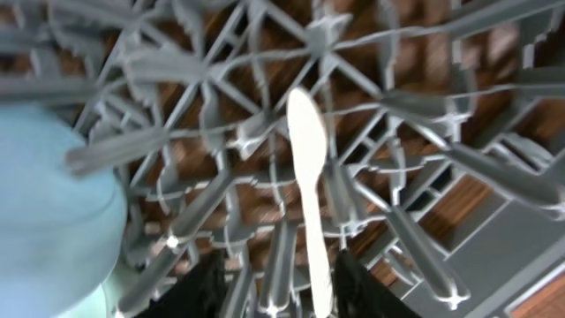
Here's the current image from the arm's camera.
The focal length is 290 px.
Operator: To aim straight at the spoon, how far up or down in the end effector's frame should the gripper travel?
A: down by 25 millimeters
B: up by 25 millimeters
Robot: B
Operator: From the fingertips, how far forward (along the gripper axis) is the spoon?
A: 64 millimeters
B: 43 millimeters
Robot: A
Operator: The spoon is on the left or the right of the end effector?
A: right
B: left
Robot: A
